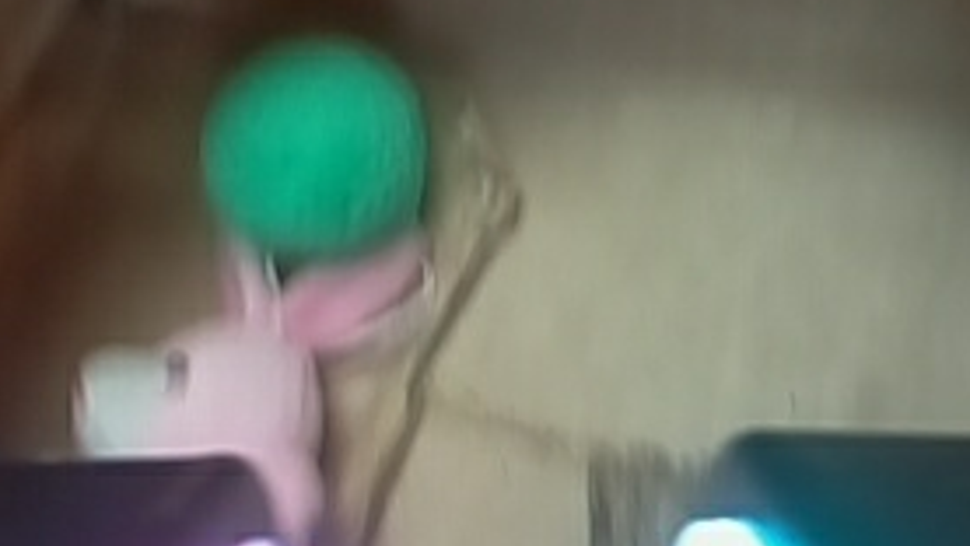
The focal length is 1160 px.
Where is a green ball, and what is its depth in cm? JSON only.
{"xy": [313, 148], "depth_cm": 18.9}
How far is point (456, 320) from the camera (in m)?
0.21
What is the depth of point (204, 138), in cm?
23.6
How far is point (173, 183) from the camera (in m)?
0.23
